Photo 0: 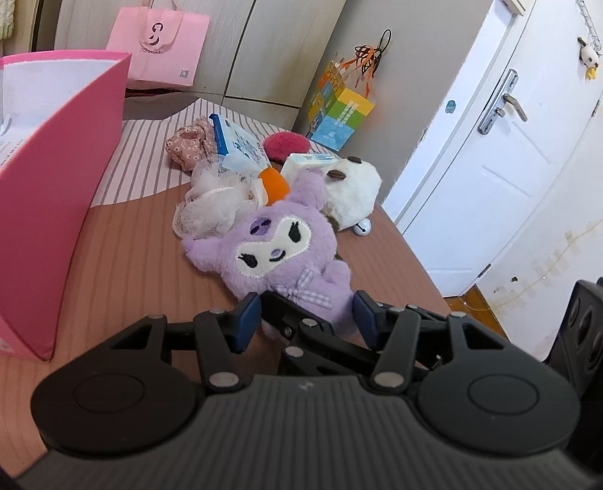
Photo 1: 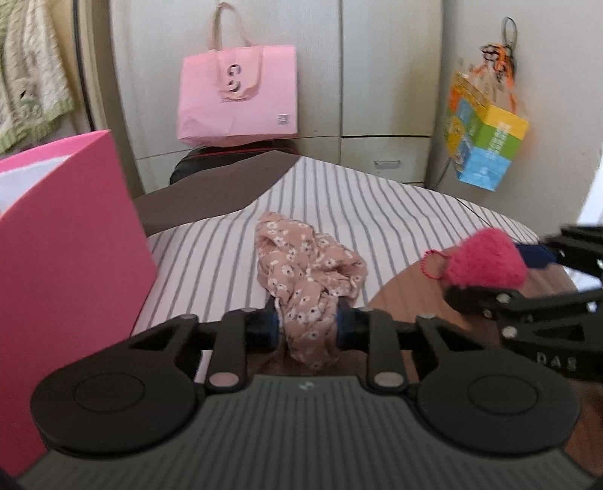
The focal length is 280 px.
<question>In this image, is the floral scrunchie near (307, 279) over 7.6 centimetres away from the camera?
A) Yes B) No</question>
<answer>A</answer>
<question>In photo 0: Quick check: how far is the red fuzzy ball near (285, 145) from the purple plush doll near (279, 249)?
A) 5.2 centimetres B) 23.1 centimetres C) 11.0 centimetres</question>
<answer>B</answer>
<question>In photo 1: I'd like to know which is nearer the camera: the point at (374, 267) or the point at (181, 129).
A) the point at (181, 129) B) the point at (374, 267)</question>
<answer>B</answer>
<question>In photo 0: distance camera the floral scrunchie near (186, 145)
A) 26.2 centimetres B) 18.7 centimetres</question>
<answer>A</answer>
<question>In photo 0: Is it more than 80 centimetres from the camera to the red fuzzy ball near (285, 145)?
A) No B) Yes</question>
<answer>A</answer>
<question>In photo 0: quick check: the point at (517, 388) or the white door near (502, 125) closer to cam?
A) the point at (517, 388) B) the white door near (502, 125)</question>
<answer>A</answer>
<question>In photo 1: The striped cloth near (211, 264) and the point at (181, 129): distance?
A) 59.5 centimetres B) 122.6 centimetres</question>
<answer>A</answer>
